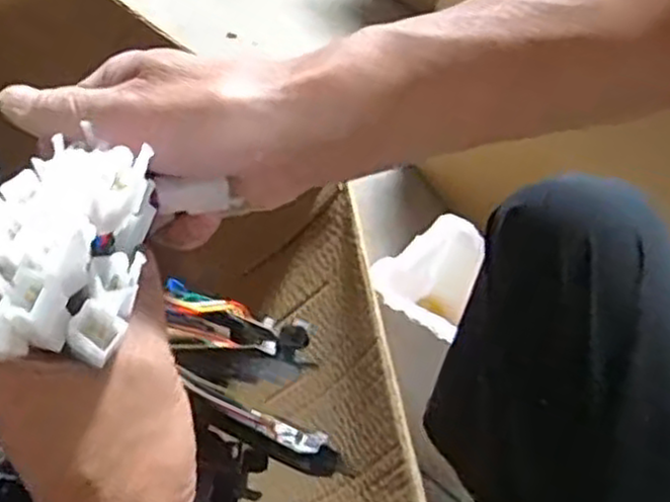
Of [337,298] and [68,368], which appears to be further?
[337,298]

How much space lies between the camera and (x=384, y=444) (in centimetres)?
52.4

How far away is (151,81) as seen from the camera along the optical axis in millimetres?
293

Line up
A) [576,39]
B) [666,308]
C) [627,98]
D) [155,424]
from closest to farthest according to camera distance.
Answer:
[155,424]
[576,39]
[627,98]
[666,308]

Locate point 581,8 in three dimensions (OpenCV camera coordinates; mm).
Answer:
(109, -110, 346)

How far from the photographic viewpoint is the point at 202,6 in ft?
5.505

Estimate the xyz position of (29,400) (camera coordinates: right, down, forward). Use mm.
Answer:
(-111, 55, 265)

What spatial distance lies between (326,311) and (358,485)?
141mm

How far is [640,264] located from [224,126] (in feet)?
1.161

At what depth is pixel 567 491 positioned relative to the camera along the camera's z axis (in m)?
0.600

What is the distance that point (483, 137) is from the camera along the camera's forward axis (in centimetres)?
36.9

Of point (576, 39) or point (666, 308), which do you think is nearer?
point (576, 39)

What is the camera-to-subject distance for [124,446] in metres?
0.259

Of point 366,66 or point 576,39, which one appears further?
point 576,39

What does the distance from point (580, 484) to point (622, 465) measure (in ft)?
0.111

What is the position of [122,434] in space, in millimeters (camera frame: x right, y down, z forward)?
(-74, 64, 261)

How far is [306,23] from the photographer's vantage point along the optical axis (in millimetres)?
1810

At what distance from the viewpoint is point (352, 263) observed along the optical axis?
61.9 cm

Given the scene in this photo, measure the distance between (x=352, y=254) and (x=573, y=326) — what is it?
0.165m

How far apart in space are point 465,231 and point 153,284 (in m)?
0.731

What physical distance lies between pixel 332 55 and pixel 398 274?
1.995ft

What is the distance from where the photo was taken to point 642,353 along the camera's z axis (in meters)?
0.559

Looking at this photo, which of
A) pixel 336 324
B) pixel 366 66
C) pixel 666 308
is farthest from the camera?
pixel 336 324
